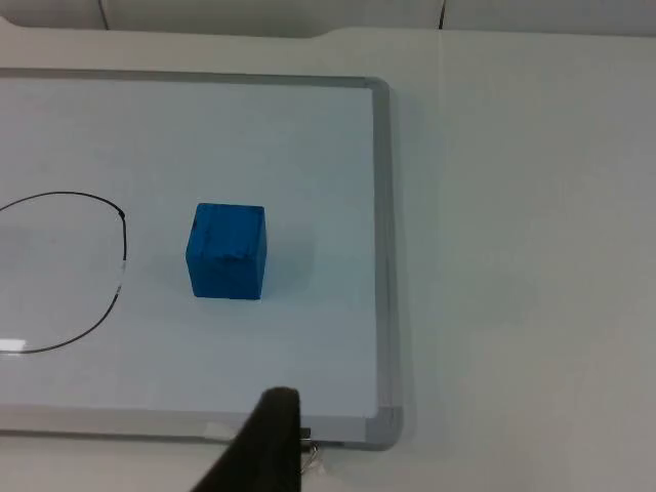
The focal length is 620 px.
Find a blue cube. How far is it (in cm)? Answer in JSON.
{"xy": [227, 248], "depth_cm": 42.8}
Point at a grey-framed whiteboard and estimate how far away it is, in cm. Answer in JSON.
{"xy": [113, 351], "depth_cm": 43.8}
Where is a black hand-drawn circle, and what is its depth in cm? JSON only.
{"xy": [48, 194], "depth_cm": 53.6}
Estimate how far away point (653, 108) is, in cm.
61.8
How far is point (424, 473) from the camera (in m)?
0.39
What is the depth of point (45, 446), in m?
0.40
